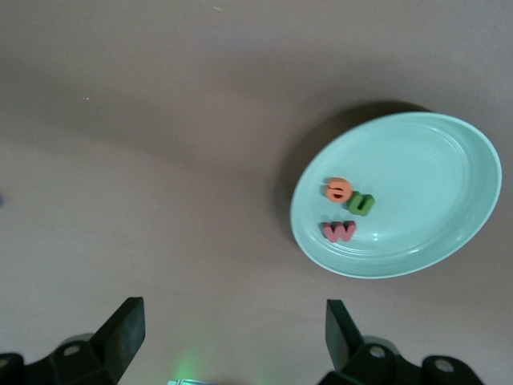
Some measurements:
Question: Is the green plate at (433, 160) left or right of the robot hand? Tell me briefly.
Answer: Horizontally, the green plate at (433, 160) is offset from the gripper to the right.

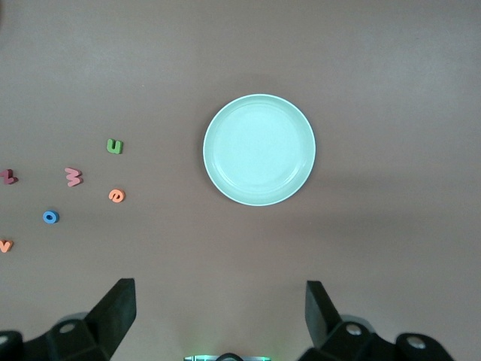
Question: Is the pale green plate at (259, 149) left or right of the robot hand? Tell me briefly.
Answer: Horizontally, the pale green plate at (259, 149) is offset from the gripper to the right.

